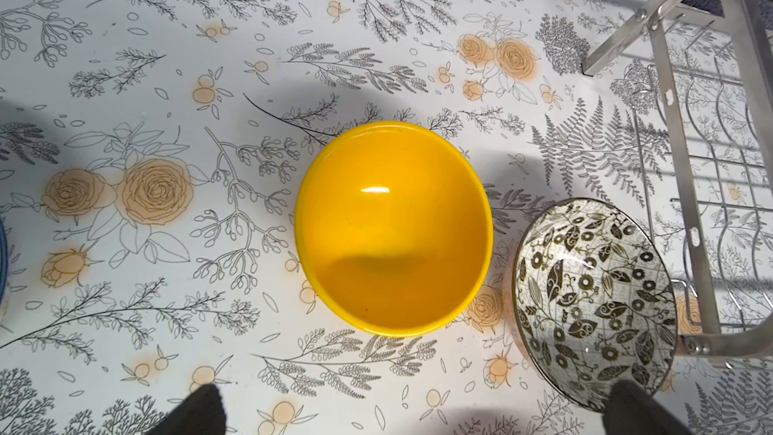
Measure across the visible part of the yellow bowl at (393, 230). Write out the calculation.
Physical size ≈ 11.1 cm
Edges: (394, 121), (394, 338)
Size in the image = 338 - 121 = 217 px
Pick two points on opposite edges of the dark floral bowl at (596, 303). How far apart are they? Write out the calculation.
Physical size ≈ 10.4 cm
Edges: (517, 327), (668, 276)
Size in the image = sqrt((668 - 517)^2 + (327 - 276)^2) = 159 px
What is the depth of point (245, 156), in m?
0.26
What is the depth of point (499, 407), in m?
0.26
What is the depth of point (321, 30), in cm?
30.4
